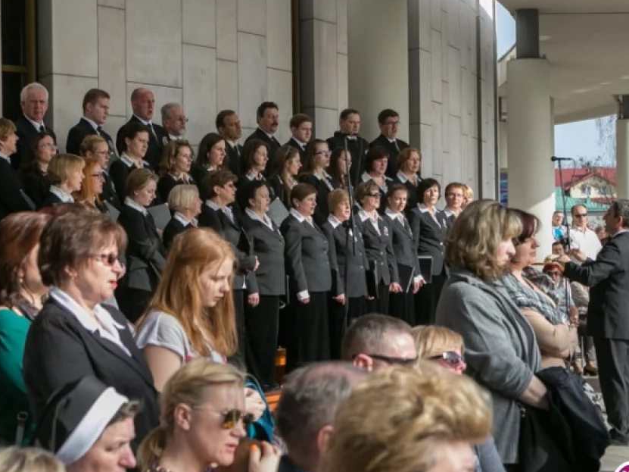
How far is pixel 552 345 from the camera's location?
4.73 metres

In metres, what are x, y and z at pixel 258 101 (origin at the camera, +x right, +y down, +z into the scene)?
(-0.65, -1.55, 13.37)

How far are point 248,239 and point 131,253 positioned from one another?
123 centimetres

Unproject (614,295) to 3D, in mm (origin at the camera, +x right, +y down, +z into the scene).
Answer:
(2143, 427, 8326)

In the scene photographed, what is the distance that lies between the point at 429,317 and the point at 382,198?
1293 millimetres

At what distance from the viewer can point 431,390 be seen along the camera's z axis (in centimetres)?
210

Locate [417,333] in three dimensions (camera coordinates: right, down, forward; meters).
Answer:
(0.35, 0.33, 3.93)

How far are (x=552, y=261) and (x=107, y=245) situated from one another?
7.48m

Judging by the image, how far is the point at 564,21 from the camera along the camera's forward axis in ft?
62.1

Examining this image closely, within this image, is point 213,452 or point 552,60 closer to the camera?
point 213,452

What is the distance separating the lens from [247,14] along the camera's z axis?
13.3m

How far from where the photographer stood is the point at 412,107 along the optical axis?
57.3ft

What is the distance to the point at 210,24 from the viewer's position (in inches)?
501

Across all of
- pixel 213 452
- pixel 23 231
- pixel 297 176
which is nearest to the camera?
pixel 213 452

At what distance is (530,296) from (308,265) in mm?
5503

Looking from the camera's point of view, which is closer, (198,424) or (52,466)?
(52,466)

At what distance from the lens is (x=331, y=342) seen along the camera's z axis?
10.7 meters

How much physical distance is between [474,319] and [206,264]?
1.02 metres

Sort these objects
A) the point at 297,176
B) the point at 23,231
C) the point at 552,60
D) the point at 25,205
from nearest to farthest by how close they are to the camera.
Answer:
the point at 23,231
the point at 25,205
the point at 297,176
the point at 552,60

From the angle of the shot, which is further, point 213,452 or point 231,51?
point 231,51

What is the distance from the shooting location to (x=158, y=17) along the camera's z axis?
1208 centimetres

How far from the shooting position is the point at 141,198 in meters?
8.55

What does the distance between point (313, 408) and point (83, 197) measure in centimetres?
555
